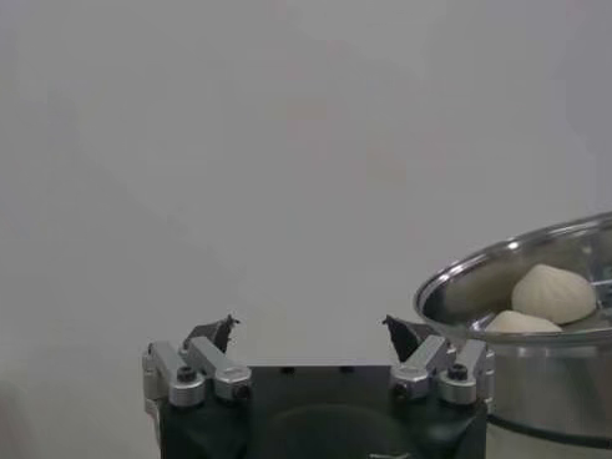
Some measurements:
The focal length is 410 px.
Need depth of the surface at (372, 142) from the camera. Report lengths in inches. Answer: 25.1
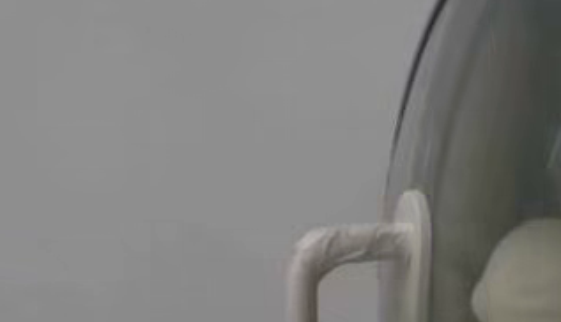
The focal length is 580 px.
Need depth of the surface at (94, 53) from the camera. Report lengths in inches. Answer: 19.1
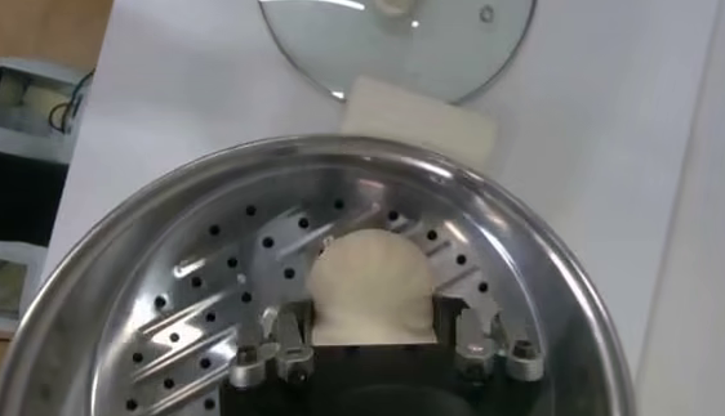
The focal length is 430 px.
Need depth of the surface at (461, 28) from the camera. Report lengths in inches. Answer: 17.0
